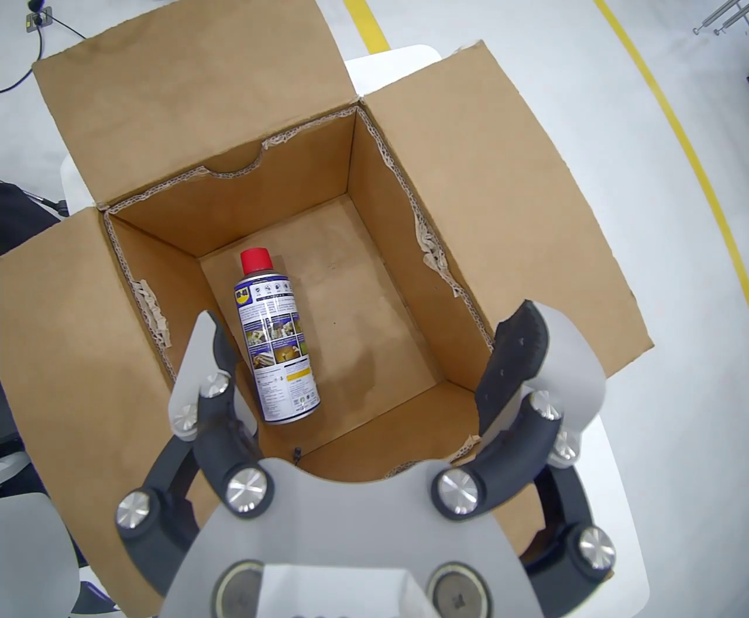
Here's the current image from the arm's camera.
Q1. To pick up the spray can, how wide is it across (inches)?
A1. 2.4 in.

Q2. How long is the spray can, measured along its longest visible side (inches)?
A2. 7.7 in.

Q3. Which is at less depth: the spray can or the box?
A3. The box.

